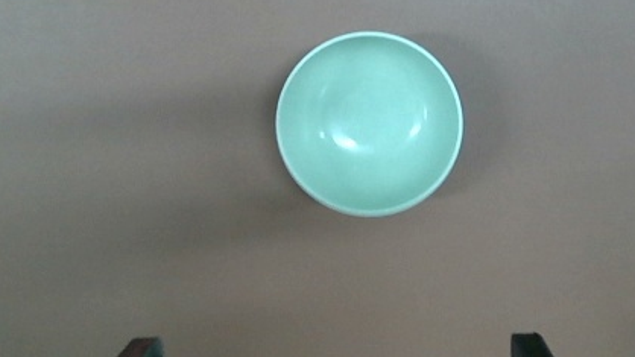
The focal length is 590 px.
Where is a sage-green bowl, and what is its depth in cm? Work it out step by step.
Location: (371, 125)
Edge pixels: (275, 124), (462, 124)
Span in pixels = 462 - 275 = 187 px
Real span ≈ 14.1 cm
Distance = focal length · real span / span in pixels = 590 · 14.1 / 187 = 44.5 cm
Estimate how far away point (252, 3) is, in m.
0.462
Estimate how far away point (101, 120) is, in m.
0.483
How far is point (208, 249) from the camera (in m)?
0.501
